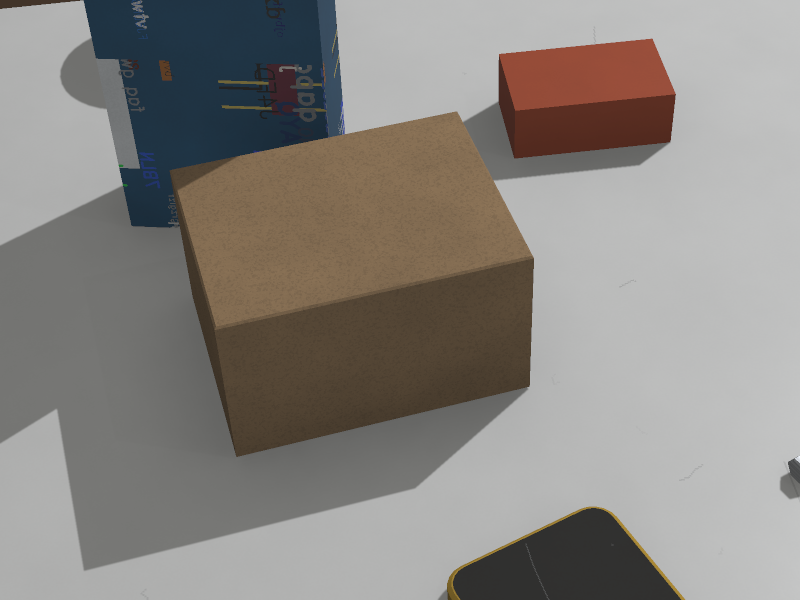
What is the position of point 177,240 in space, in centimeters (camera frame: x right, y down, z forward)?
(-9.7, -2.6, 66.3)

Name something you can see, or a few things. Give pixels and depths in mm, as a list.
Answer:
- block (585, 98): 681 mm

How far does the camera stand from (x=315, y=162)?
1.929 ft

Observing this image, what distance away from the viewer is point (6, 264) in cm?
65.6

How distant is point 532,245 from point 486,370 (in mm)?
92

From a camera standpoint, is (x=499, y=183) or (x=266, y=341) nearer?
(x=266, y=341)

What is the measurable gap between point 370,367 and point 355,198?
64 millimetres

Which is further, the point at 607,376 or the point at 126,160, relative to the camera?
the point at 126,160

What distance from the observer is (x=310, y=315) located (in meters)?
0.53

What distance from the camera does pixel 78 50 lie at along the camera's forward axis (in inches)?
30.32

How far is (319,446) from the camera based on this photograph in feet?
1.89

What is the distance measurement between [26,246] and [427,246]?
8.15 inches

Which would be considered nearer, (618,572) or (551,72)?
(618,572)

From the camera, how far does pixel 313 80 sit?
0.60 metres

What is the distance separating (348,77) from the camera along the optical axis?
2.445ft

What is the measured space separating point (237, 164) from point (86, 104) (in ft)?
0.58

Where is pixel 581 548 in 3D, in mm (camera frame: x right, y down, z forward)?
(63, 86, 528)

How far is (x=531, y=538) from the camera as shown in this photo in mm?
532
